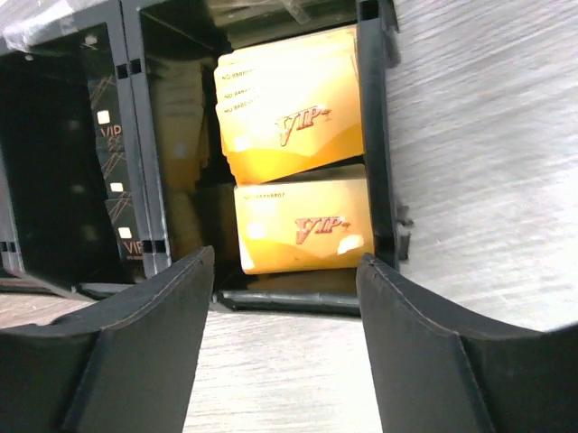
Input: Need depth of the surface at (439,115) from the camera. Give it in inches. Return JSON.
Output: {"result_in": 7.9}
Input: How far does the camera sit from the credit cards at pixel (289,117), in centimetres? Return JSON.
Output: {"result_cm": 20.2}
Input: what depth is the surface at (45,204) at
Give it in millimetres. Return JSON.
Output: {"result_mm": 242}
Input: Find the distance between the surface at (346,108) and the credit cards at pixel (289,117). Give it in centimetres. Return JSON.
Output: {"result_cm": 3.3}
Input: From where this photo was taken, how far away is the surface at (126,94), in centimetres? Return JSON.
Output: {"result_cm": 17.6}
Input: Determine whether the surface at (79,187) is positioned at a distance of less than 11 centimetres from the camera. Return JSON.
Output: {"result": false}
